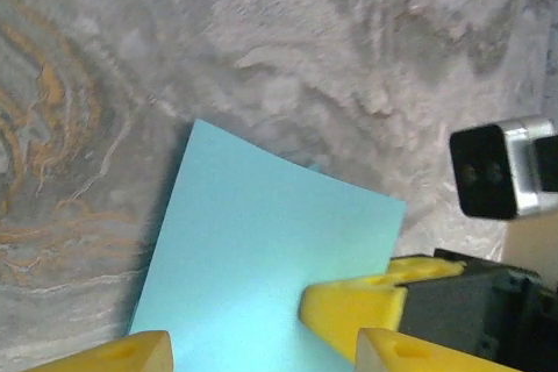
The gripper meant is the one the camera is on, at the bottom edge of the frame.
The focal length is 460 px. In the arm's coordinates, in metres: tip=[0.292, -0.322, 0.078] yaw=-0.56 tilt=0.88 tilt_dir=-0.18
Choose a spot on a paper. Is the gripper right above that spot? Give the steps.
Paper: pixel (258, 228)
Where the gripper would land: (102, 279)
Gap right in the image ≈ 0.057 m
Gap up in the image ≈ 0.006 m
Image right, in the arm's axes = (cos(yaw), sin(yaw)) = (cos(-0.56), sin(-0.56)) = (0.847, -0.531)
Image up, in the arm's axes = (-sin(yaw), cos(yaw)) = (0.531, 0.847)
Move = gap right × image right + gap up × image up = 0.057 × (0.847, -0.531) + 0.006 × (0.531, 0.847) = (0.051, -0.025) m
Target = tip + move = (0.292, -0.322) + (0.051, -0.025) = (0.343, -0.347) m
Length of the move = √(0.051² + (-0.025)²) = 0.057 m
Lined up (within 0.02 m)? 0.057 ≥ 0.02, so no
